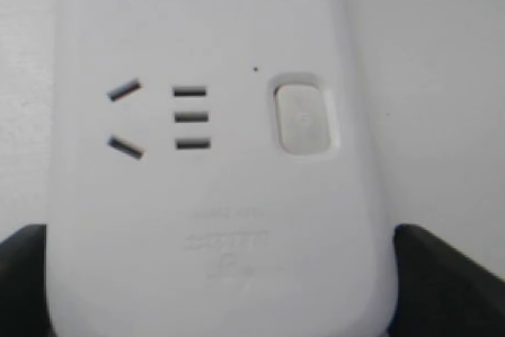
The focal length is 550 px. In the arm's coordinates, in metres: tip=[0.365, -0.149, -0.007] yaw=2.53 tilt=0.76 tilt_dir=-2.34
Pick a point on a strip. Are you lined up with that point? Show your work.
Strip: pixel (211, 176)
Where the gripper would land if it went straight down: (226, 287)
Error right in the picture ≈ -0.005 m
Error up in the picture ≈ 0.021 m
Picture right, in the arm's axes = (cos(yaw), sin(yaw)) = (cos(2.53), sin(2.53)) = (-0.819, 0.574)
Picture up, in the arm's axes = (-sin(yaw), cos(yaw)) = (-0.574, -0.819)
Move = error right × picture right + error up × picture up = -0.005 × (-0.819, 0.574) + 0.021 × (-0.574, -0.819) = (-0.008, -0.020) m
New position = tip + move = (0.365, -0.149) + (-0.008, -0.020) = (0.357, -0.169) m
Distance to move = √((-0.008)² + (-0.020)²) = 0.022 m
Lined up (within 0.02 m)? 0.022 ≥ 0.02, so no
